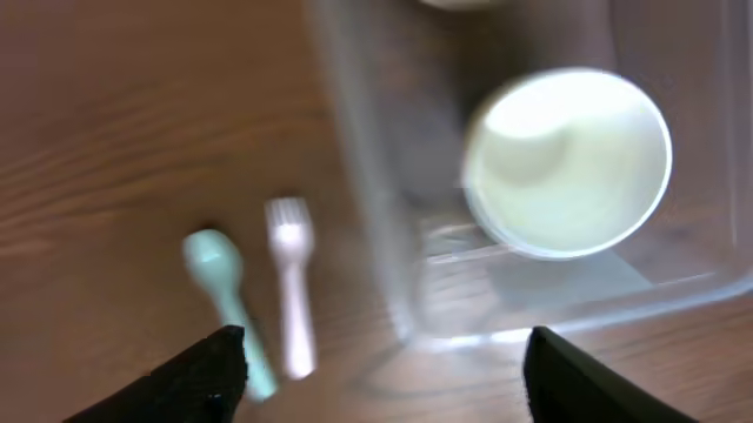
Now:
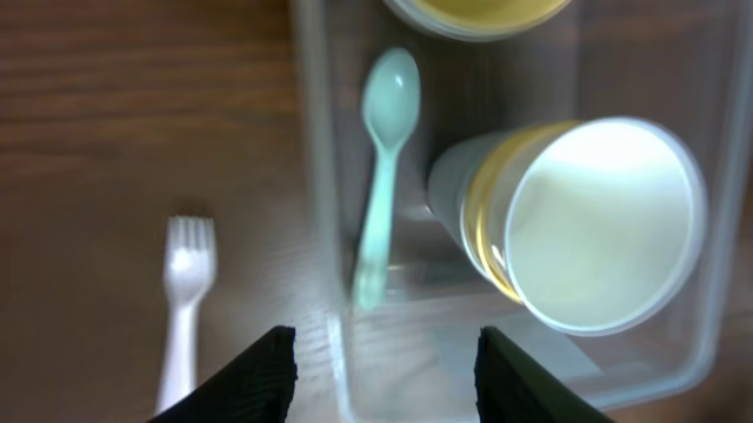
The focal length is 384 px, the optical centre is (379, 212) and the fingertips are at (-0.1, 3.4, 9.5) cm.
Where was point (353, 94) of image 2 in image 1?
[391, 80]
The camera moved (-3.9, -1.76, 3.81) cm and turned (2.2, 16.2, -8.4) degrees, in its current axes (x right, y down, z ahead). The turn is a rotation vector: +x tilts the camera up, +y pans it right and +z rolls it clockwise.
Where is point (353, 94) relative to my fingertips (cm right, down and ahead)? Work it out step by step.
Match in image 1: (391, 80)
Lens distortion: small
Without the rotation = (391, 80) rotated by (-2.2, -16.2, 8.4) degrees = (300, 88)
Disparity in x = 300 − 353 = -53 px
Pixels from centre = 300 − 379 = -79 px
Depth = (focal length × move right − pixels from centre × move ahead) / disparity = (384 × (-3.9) − (-79) × 3.81) / (-53) = (-1497.6 − (-300.99)) / (-53) = -1196.61 / (-53) = 22.6 cm
Right of the camera = (x − centre x) × depth / focal length = (353 − 379) × 22.6 / 384 = -1.5 cm
Down from the camera = (y − centre y) × depth / focal length = (94 − 212) × 22.6 / 384 = -6.9 cm
Offset = (right, down, depth) − fingertips = (-1.5, -6.9, 22.6) − (-0.1, 3.4, 9.5) = (-1.4, -10.3, 13.1) cm
Between the fingers? no
